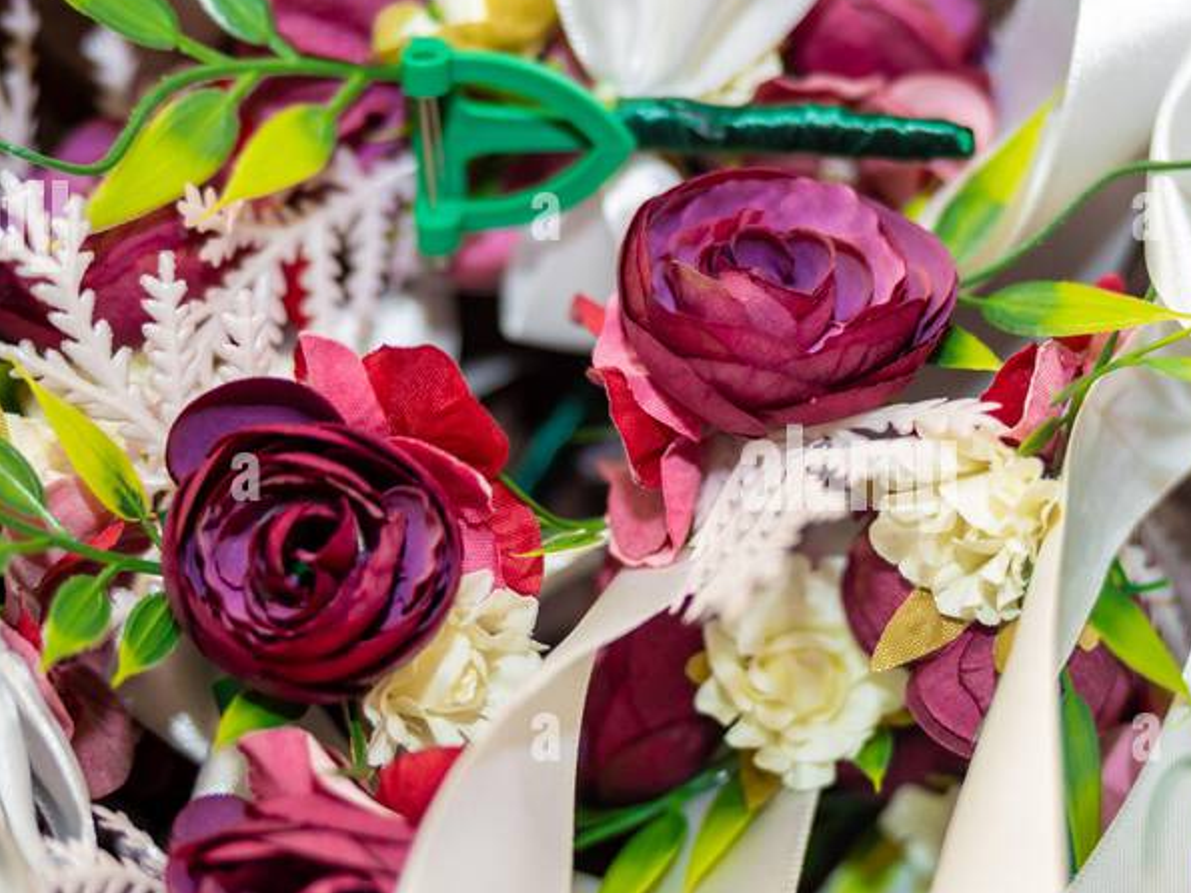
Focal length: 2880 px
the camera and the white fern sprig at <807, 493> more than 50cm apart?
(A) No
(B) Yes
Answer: (A) No
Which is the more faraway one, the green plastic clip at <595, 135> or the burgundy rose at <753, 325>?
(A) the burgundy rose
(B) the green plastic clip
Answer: (B) the green plastic clip
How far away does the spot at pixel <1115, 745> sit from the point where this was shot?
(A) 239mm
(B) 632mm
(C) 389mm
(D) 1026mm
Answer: (C) 389mm
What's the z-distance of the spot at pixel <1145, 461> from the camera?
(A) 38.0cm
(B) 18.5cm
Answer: (A) 38.0cm
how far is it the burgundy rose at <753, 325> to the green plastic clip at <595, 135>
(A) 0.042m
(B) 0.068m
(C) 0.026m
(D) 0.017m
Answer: (B) 0.068m
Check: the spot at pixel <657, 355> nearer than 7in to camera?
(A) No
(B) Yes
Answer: (A) No
